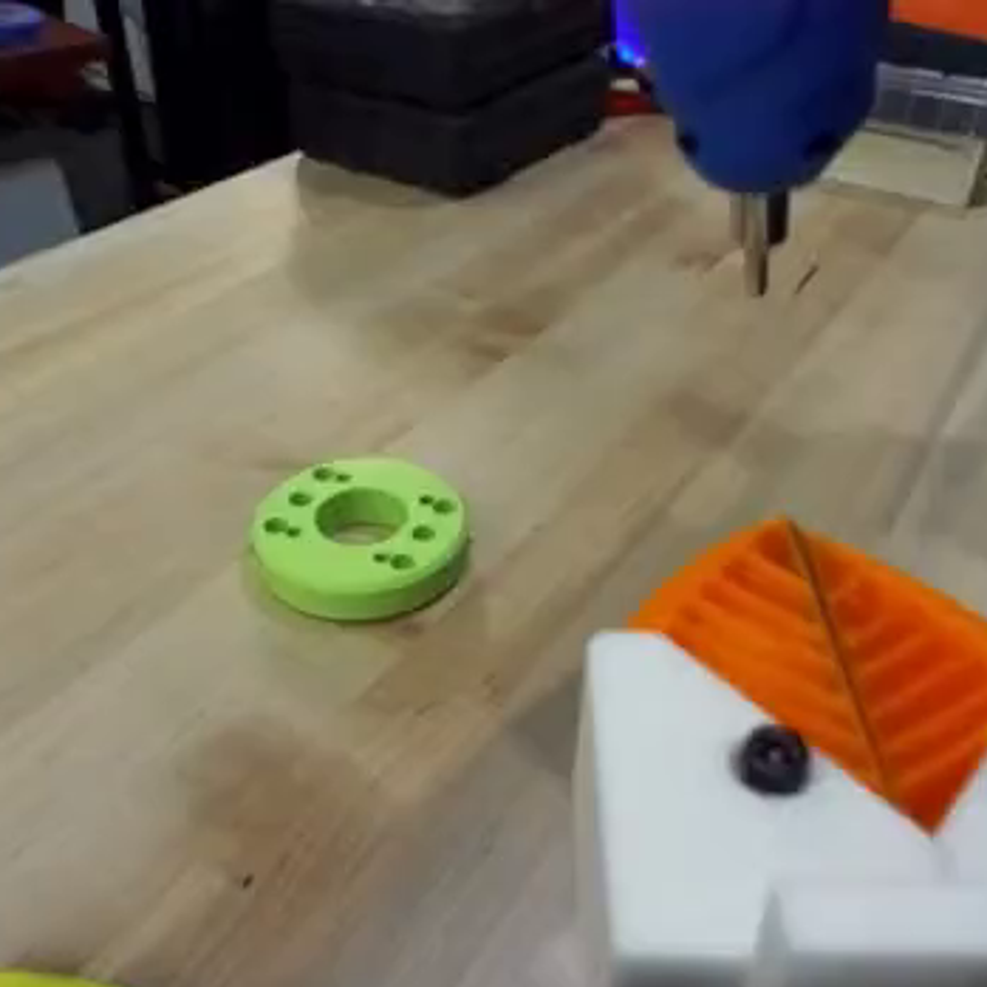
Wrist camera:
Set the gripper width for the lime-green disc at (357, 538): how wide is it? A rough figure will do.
Approximately 9 centimeters.

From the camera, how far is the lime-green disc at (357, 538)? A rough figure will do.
The camera is 45 centimeters from the lime-green disc at (357, 538).

